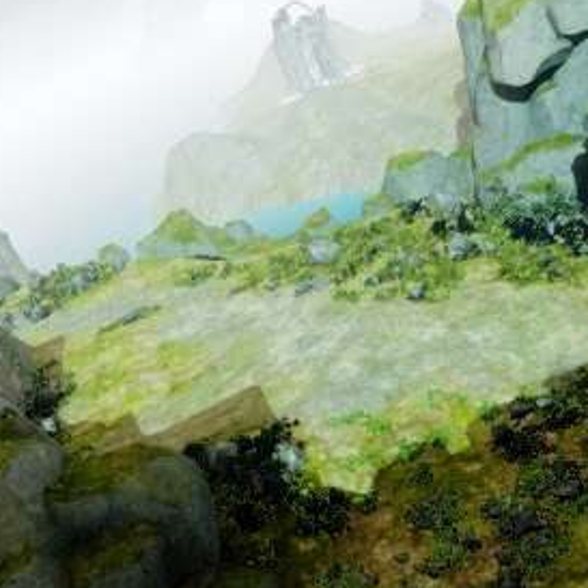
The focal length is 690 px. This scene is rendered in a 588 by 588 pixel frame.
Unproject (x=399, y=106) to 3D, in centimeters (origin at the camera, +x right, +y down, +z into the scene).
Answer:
(1081, -1848, 7430)

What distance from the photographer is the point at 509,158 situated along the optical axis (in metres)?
31.9

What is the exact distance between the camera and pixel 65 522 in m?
16.7

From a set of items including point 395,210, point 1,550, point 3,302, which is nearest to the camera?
point 1,550

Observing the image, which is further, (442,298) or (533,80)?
(533,80)

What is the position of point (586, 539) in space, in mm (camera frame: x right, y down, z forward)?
(6750, 5680, 15153)

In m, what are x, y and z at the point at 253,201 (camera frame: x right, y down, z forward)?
(-4.47, -9.57, 78.15)

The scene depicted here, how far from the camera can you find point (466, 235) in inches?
1214

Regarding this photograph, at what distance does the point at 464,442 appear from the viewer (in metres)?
19.5

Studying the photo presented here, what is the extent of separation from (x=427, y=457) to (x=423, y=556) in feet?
11.1

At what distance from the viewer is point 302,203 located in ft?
241

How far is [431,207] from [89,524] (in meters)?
22.7

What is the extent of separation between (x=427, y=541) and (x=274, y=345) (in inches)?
490

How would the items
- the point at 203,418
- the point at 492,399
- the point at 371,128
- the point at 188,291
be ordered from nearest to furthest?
the point at 492,399 → the point at 203,418 → the point at 188,291 → the point at 371,128

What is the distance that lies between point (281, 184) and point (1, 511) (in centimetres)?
6246

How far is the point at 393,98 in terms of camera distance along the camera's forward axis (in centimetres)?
7682

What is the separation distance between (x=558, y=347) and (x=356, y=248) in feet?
42.1

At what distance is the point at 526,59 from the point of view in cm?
2915

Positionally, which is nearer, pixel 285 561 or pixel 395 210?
pixel 285 561

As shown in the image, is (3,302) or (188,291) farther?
(3,302)

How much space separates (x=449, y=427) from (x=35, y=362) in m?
25.9

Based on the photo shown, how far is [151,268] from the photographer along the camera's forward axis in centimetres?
4490

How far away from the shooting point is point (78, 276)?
45.5m
